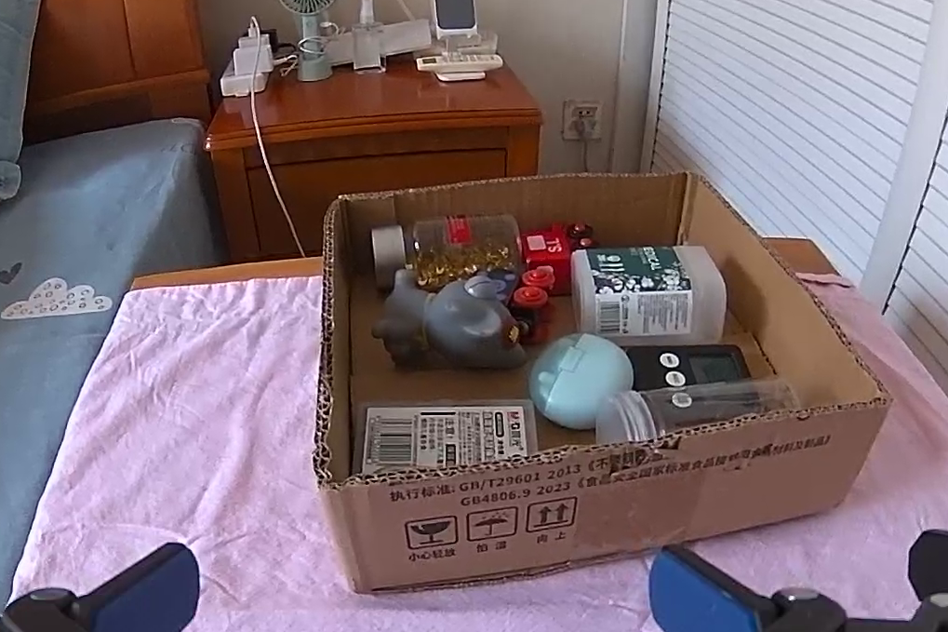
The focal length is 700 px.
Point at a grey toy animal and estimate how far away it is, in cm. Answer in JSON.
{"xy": [466, 326], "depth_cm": 33.5}
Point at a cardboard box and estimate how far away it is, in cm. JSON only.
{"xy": [574, 502], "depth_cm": 26.3}
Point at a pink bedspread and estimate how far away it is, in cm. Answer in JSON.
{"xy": [192, 422], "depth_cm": 37.8}
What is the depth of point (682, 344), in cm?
36.2
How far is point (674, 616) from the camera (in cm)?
12.1
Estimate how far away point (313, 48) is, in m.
1.01
